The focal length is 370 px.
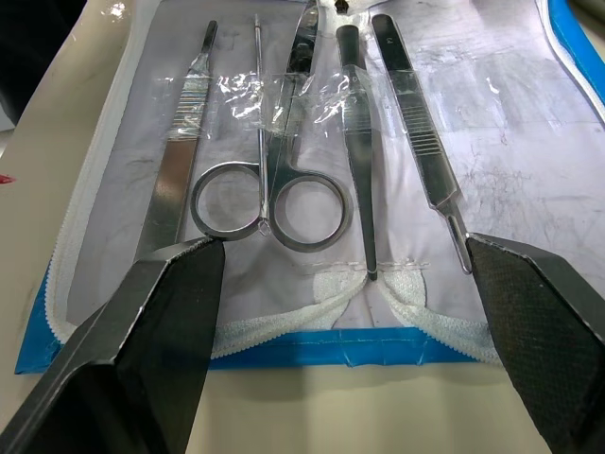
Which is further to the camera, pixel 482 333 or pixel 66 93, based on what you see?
pixel 66 93

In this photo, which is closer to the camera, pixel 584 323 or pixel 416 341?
pixel 584 323

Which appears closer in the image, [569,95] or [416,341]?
[416,341]

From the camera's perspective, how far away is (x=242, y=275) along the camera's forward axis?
0.338 feet

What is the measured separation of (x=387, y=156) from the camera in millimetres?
123

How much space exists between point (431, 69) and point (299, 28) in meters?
0.06

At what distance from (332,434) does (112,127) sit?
0.12 metres

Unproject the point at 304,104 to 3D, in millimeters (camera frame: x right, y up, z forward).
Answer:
(1, 45, 138)

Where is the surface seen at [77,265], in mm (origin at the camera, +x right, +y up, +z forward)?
(-67, -12, 108)

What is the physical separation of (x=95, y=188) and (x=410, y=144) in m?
0.11

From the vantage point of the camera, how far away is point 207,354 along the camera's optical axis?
3.42 inches

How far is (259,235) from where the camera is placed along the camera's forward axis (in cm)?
11.1

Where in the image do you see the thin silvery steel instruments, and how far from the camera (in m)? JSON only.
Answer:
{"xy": [285, 161], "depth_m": 0.124}

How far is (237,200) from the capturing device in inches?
4.64

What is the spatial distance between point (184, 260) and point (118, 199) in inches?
2.32

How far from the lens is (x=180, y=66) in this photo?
15.0cm

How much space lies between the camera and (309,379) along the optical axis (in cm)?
9.1

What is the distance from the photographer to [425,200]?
0.12 meters
